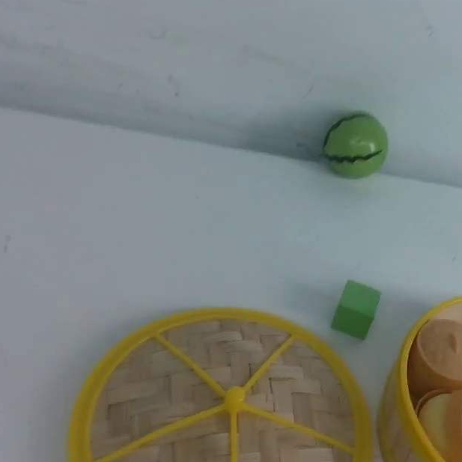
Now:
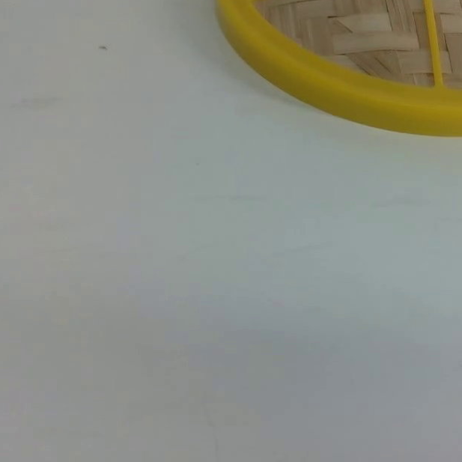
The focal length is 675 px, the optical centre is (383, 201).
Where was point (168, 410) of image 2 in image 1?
out of view
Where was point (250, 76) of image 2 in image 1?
out of view
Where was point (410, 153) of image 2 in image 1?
out of view
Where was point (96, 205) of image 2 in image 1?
out of view
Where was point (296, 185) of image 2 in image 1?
out of view
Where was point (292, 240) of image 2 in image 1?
out of view
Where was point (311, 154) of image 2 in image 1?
out of view
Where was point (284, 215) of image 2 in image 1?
out of view
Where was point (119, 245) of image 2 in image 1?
out of view
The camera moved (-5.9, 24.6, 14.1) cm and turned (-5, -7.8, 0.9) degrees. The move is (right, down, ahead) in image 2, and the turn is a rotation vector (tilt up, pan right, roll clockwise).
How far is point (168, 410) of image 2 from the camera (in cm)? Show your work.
Match in image 1: out of view, so can't triangulate
Depth by eye ≈ 21.0 cm
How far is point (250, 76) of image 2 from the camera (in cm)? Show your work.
Match in image 1: out of view, so can't triangulate
Depth by eye ≈ 34.1 cm
